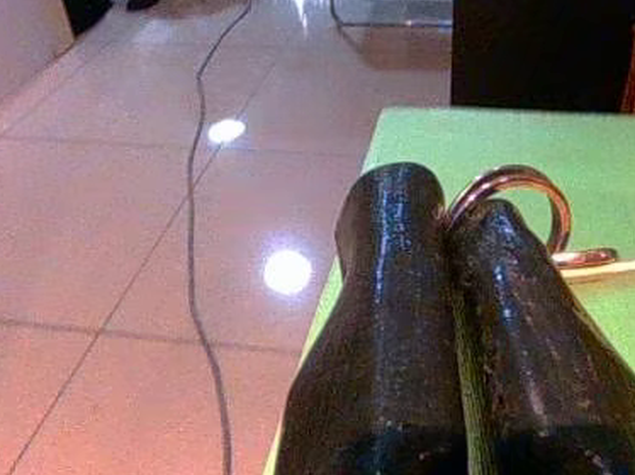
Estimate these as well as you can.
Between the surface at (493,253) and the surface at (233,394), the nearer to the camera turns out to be the surface at (493,253).
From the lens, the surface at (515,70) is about ninety centimetres away.
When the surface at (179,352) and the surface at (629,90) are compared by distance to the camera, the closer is the surface at (629,90).
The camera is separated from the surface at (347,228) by nine centimetres.
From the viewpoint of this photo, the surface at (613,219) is thirty-nine centimetres away.
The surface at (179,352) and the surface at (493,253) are ninety-nine centimetres apart.
